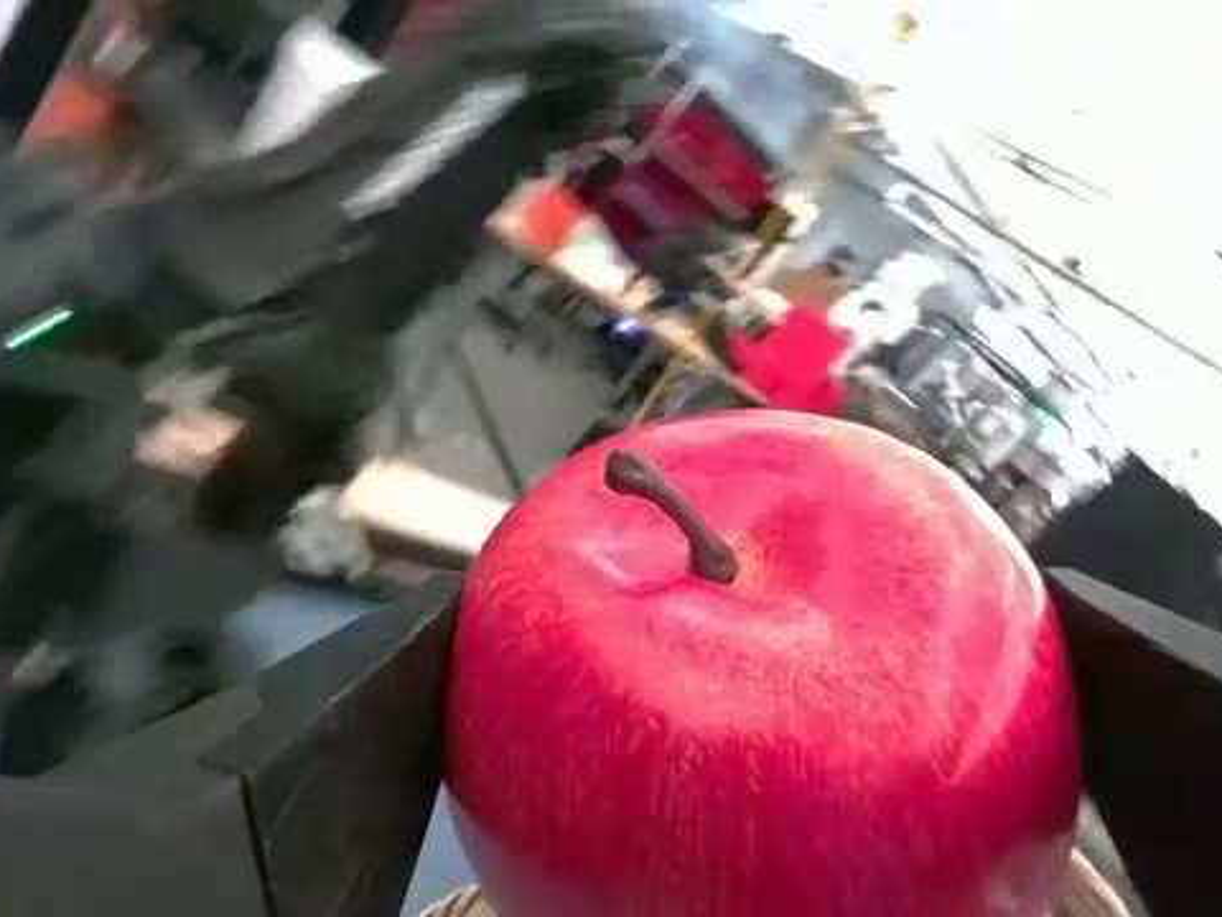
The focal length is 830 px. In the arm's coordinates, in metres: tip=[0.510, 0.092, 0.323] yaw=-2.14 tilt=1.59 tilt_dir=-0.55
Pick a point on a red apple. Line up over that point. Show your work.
Red apple: at (762, 709)
Where the gripper would land: (747, 605)
Gap right in the image ≈ -0.006 m
Gap up in the image ≈ -0.032 m
Image right, in the arm's axes = (cos(yaw), sin(yaw)) = (cos(-2.14), sin(-2.14)) = (-0.539, -0.842)
Image up, in the arm's axes = (-sin(yaw), cos(yaw)) = (0.842, -0.539)
Move = gap right × image right + gap up × image up = -0.006 × (-0.539, -0.842) + (-0.032) × (0.842, -0.539) = (-0.024, 0.022) m
New position = tip + move = (0.510, 0.092) + (-0.024, 0.022) = (0.486, 0.114) m
Length of the move = √((-0.024)² + 0.022²) = 0.033 m
Already lined up (within 0.02 m)? 0.033 ≥ 0.02, so no
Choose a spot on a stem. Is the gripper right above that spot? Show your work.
Stem: at (632, 480)
Where the gripper would land: (747, 605)
Gap right in the image ≈ -0.025 m
Gap up in the image ≈ -0.010 m (measured in the arm's xy plane; from this camera angle, the point appears above the landing spot)
Image right, in the arm's axes = (cos(yaw), sin(yaw)) = (cos(-2.14), sin(-2.14)) = (-0.539, -0.842)
Image up, in the arm's axes = (-sin(yaw), cos(yaw)) = (0.842, -0.539)
Move = gap right × image right + gap up × image up = -0.025 × (-0.539, -0.842) + (-0.010) × (0.842, -0.539) = (0.005, 0.026) m
New position = tip + move = (0.510, 0.092) + (0.005, 0.026) = (0.515, 0.118) m
Length of the move = √(0.005² + 0.026²) = 0.026 m
Lined up (within 0.02 m)? 0.026 ≥ 0.02, so no
